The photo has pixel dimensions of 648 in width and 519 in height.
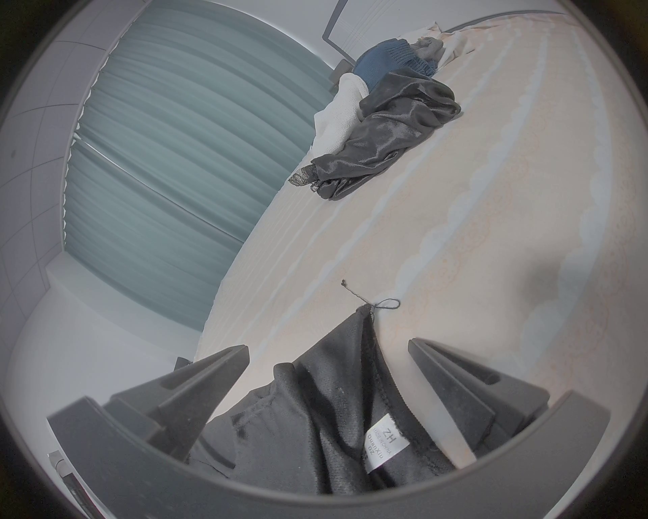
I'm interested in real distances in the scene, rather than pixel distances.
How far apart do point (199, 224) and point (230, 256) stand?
435mm

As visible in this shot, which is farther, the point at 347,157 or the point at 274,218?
the point at 274,218

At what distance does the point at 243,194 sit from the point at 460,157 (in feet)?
5.199

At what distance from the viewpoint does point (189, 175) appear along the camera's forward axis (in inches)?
46.14

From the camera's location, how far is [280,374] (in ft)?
0.382

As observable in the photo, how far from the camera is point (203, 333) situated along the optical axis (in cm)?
95.2

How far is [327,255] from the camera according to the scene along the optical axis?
199 mm

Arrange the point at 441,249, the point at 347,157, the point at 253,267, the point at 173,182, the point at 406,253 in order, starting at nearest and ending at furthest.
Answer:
the point at 441,249
the point at 406,253
the point at 347,157
the point at 253,267
the point at 173,182

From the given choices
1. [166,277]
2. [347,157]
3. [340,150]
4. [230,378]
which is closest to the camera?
[230,378]

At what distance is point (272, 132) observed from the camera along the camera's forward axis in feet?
3.879

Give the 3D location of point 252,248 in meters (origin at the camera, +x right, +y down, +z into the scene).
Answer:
(-0.314, -0.052, 0.743)

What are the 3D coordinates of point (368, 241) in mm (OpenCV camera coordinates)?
(41, -17, 155)

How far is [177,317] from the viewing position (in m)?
1.836

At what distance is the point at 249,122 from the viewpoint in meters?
1.093

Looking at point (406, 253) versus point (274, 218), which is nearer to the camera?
point (406, 253)

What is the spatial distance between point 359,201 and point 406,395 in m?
0.189

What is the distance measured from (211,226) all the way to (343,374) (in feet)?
5.766

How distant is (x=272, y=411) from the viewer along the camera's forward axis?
11.1cm

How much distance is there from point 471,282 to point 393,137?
0.174m

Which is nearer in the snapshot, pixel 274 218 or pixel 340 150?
pixel 340 150

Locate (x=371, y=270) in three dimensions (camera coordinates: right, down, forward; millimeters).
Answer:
(38, 8, 136)

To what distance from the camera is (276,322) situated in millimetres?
220

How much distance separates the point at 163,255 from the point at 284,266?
1.966 metres
